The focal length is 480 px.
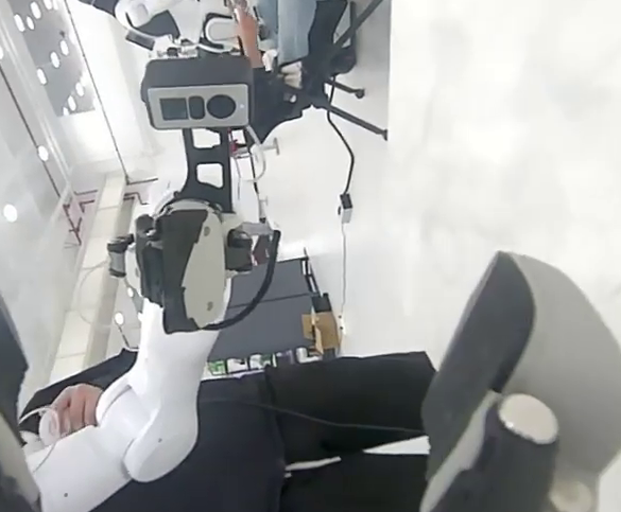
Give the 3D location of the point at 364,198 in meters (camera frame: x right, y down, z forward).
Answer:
(0.324, -0.386, 3.281)

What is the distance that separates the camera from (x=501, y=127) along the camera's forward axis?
28.0 centimetres

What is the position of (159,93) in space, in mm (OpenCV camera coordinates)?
(-91, -96, 268)

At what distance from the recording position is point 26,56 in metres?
5.598

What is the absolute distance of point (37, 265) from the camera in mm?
5764

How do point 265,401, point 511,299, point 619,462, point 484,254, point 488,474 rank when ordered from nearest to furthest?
point 488,474, point 511,299, point 619,462, point 484,254, point 265,401

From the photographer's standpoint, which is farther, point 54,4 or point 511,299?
point 54,4

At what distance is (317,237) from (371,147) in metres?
1.902

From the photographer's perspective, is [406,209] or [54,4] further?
[54,4]

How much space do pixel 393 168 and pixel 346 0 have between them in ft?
7.062

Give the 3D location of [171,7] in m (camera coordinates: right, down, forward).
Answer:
(-0.773, -1.361, 2.469)

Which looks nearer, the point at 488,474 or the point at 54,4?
the point at 488,474

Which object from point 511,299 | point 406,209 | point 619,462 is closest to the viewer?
point 511,299

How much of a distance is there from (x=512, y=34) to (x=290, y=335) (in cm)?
455.7

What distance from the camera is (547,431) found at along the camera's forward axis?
76mm

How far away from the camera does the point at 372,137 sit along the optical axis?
2.816m

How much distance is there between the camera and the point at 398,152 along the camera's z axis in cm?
43.6

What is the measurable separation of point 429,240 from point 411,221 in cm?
3.7

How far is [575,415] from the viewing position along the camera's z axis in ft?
0.271

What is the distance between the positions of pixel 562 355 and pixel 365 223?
3290 millimetres

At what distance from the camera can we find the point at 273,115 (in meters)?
2.235

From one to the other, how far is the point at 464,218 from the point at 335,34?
7.753 feet

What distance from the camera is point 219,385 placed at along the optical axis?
0.875 meters
